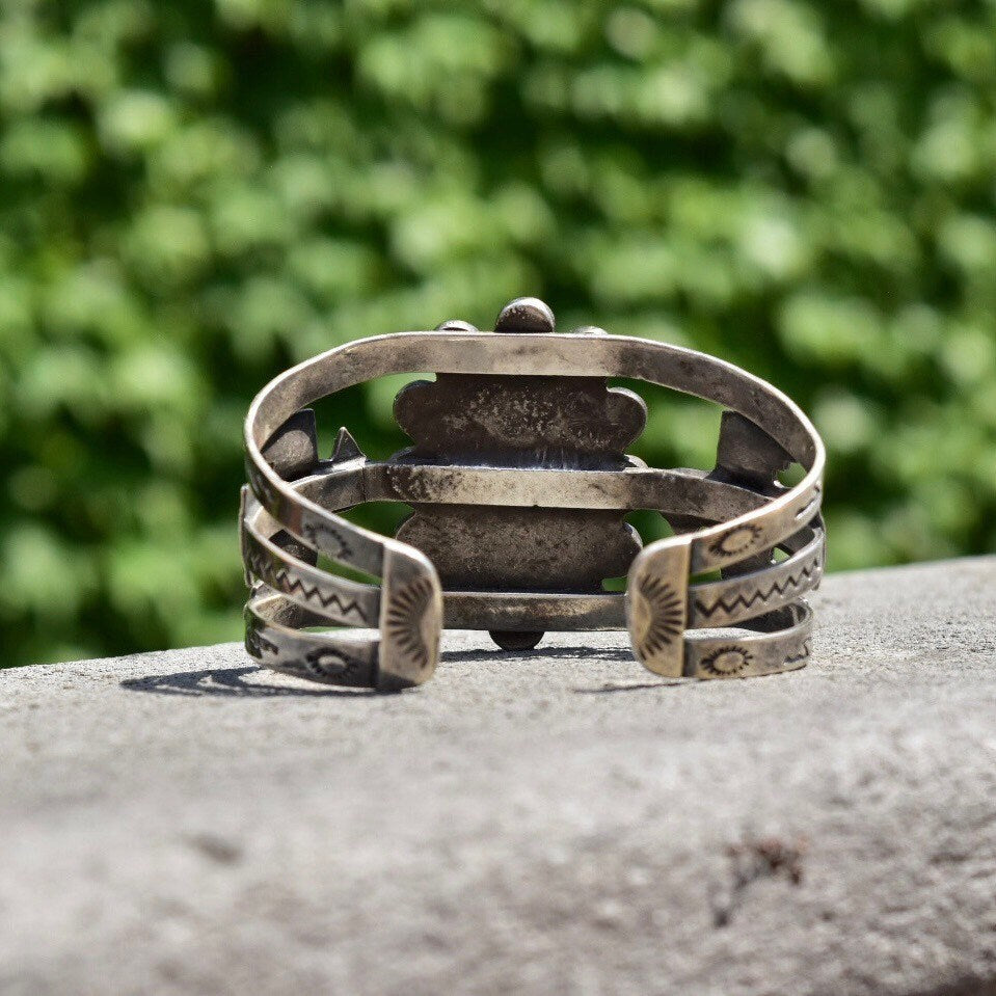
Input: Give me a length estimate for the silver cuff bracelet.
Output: Maybe 6.3cm.
